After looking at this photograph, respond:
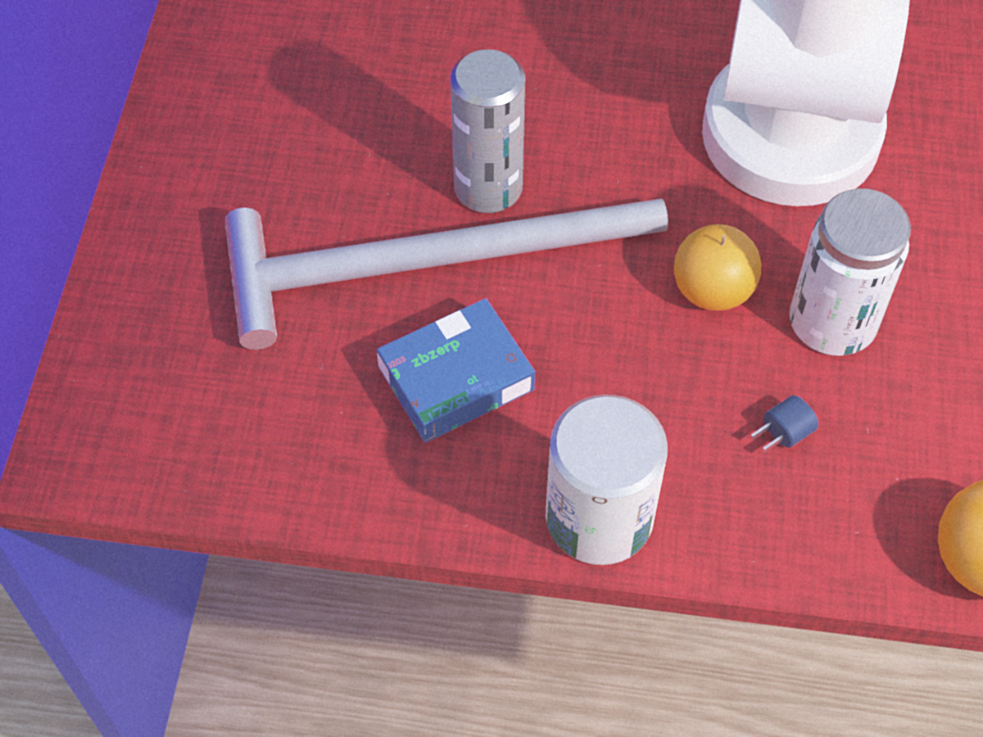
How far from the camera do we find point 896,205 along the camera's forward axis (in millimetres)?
1082

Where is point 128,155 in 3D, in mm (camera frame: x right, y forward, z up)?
(-288, 1263, 169)

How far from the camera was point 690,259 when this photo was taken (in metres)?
1.15

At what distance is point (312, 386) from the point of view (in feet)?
3.79

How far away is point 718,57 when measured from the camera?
1315 mm

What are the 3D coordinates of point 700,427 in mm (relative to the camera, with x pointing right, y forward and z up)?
(149, 1137, -42)

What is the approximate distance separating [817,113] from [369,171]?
34.6 cm

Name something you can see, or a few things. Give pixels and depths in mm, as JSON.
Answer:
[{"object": "plug", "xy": [789, 422], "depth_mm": 1111}, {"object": "can", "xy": [487, 129], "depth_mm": 1142}]

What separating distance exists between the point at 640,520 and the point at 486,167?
303 mm

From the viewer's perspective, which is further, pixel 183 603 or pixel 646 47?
pixel 183 603

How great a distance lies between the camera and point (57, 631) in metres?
1.28

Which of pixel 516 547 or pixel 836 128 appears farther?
pixel 836 128

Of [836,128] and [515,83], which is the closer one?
[515,83]

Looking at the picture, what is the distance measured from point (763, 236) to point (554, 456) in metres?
0.32

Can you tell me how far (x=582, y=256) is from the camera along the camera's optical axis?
1213 mm

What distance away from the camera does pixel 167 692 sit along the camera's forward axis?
1.65 metres

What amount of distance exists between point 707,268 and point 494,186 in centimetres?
17.5

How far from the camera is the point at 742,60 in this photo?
113.7 cm
